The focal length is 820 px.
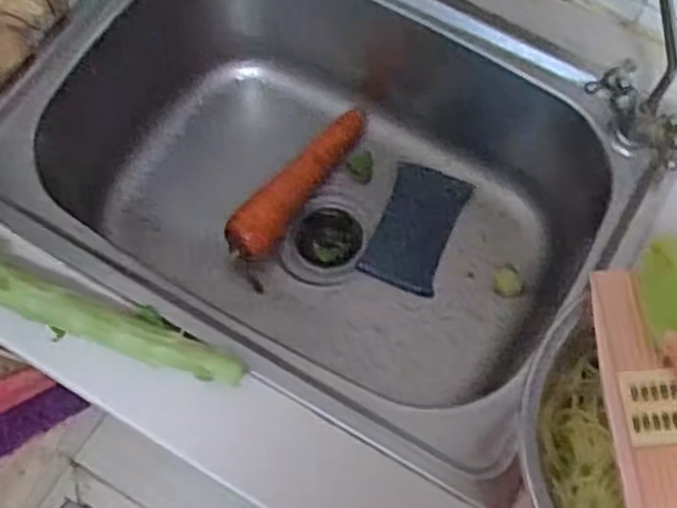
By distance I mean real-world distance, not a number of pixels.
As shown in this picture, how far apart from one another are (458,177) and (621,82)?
25.8 centimetres

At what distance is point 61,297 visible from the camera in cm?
65.1

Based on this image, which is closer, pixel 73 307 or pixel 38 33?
pixel 73 307

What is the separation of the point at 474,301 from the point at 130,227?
0.392 meters

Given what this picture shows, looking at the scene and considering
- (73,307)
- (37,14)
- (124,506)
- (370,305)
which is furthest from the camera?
(124,506)

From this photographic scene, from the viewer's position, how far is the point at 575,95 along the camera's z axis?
75.0 centimetres

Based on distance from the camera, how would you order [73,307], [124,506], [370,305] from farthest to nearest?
[124,506] → [370,305] → [73,307]

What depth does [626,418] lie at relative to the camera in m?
0.507

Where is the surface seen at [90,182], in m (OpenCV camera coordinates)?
(-0.252, -0.073, 0.842)

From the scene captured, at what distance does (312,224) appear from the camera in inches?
36.99

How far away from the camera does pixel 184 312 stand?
0.651 metres

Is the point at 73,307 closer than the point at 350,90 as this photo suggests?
Yes

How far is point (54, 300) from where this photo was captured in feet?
2.128

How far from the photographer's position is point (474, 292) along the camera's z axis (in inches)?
34.31

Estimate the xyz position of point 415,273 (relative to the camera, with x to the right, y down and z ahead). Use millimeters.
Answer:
(84, 21, 885)

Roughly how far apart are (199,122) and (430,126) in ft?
0.915

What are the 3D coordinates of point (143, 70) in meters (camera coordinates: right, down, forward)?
(-0.223, -0.210, 0.944)

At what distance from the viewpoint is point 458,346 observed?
2.788ft

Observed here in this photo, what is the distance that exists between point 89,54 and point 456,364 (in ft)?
1.626

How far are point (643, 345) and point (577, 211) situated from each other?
0.347 meters

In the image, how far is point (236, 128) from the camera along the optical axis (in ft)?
3.315

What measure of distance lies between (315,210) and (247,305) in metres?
0.144

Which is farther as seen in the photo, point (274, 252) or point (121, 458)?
point (121, 458)
